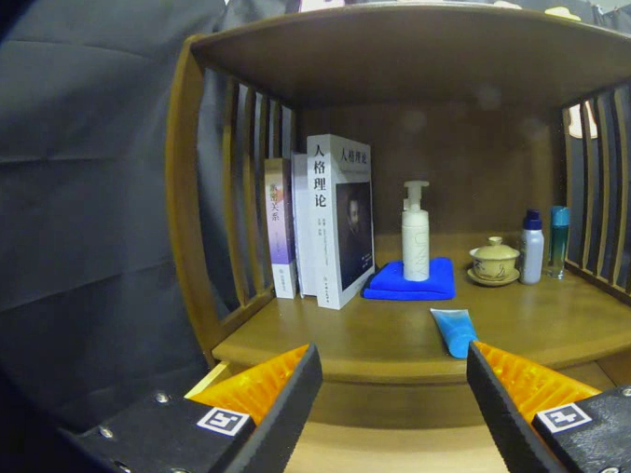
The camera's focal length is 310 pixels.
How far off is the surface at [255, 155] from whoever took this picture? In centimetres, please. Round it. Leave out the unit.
43
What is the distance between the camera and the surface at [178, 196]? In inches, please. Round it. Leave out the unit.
11
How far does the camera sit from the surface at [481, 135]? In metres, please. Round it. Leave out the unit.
0.48
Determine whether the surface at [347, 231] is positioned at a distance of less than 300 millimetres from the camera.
no
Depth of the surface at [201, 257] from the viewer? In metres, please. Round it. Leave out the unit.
0.31
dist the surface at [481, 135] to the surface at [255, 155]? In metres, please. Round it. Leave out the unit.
0.41
